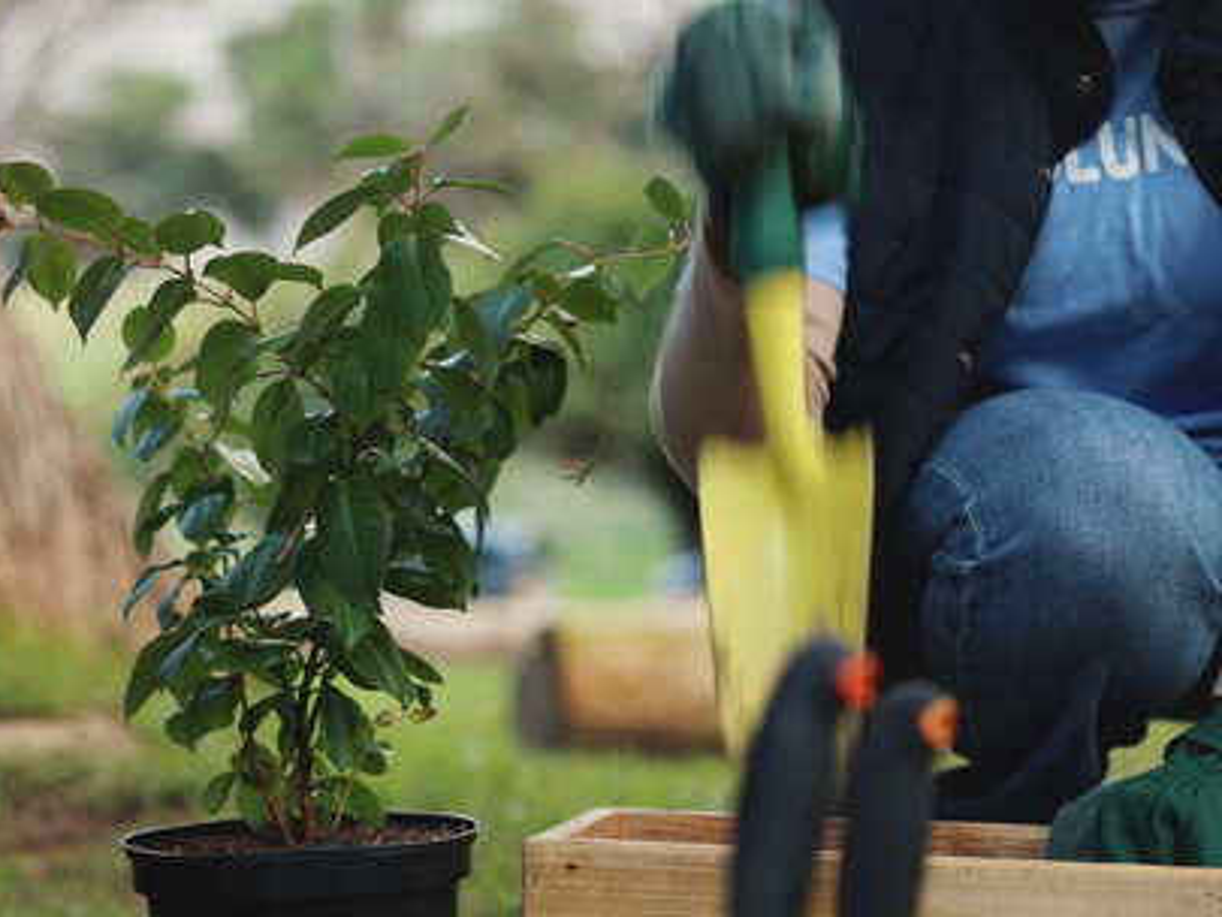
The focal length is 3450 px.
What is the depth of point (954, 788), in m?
1.907
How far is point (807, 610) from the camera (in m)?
1.400
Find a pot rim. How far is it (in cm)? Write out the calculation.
Pixel: (285, 855)
Opposite edges: (119, 846), (478, 831)
Size in pixels = sqrt((478 - 119)**2 + (846 - 831)**2) = 359 px
Real size ~ 18.7 cm
Distance from the camera = focal length * real size / size in pixels = 3450 * 18.7 / 359 = 179.7 cm
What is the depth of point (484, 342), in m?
1.741
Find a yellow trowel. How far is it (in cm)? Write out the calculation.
Pixel: (776, 481)
Opposite edges: (740, 752), (782, 155)
Size in pixels = sqrt((782 - 740)**2 + (752 - 155)**2) = 598 px
Real size ~ 24.6 cm
Distance from the camera = focal length * real size / size in pixels = 3450 * 24.6 / 598 = 141.9 cm
